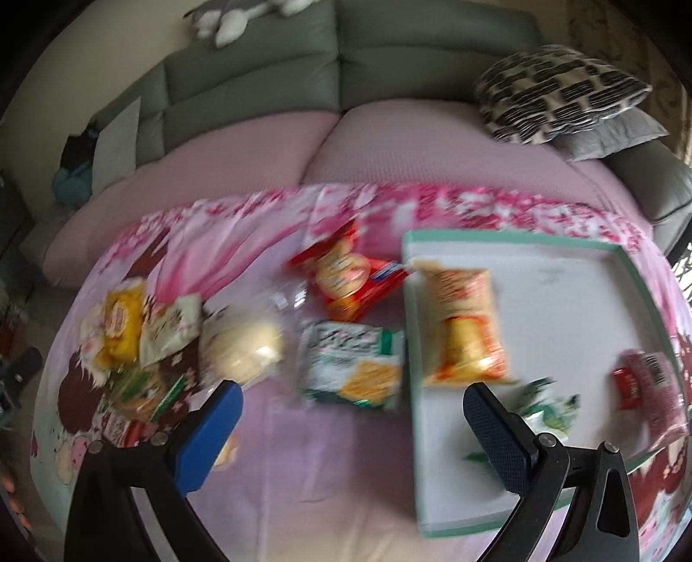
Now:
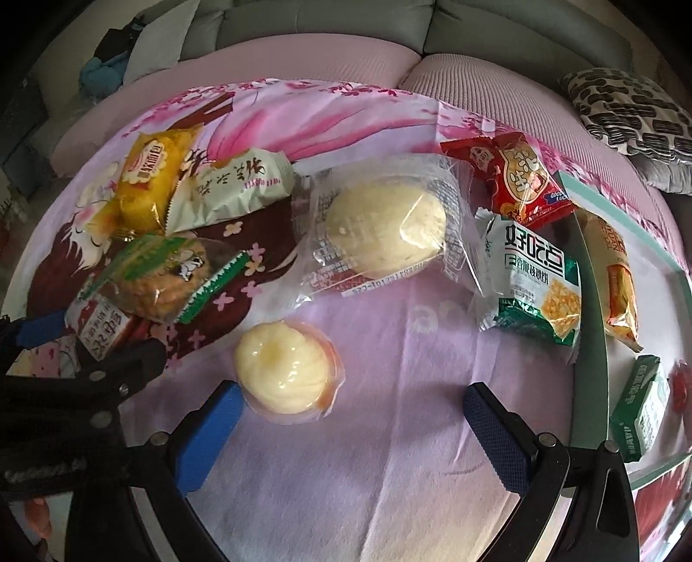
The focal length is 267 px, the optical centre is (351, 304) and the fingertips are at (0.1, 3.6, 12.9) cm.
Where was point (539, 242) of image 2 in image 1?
[347, 333]
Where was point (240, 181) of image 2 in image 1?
[172, 328]
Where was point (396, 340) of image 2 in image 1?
[261, 420]
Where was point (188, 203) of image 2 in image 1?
[149, 344]
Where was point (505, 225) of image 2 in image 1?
[315, 329]
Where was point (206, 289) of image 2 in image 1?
[164, 402]
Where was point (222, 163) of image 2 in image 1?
[163, 310]
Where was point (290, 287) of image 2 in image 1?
[206, 394]
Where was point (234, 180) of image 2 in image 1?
[169, 327]
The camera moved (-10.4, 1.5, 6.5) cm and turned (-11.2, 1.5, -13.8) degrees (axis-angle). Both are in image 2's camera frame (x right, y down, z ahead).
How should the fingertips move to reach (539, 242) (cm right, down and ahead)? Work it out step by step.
Same point in image 1: (347, 333)
Lens distortion: too large to triangulate
Depth ≈ 11.2 cm
Right of the camera ≈ 9.9 cm
Down from the camera ≈ -3.3 cm
From the fingertips = (right, down, depth) − fingertips = (9.9, -3.3, 11.2) − (0.1, 3.6, 12.9) = (9.8, -6.9, -1.7) cm
Would closing now pinch that exact spot? no
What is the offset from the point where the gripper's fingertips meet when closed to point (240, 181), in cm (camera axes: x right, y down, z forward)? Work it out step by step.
Same point in image 1: (172, 328)
Lens distortion: too large to triangulate
Depth ≈ 13.8 cm
Right of the camera ≈ -6.7 cm
Down from the camera ≈ -7.4 cm
From the fingertips = (right, down, depth) − fingertips = (-6.7, -7.4, 13.8) − (0.1, 3.6, 12.9) = (-6.8, -11.0, 0.9) cm
Would closing now pinch that exact spot? no
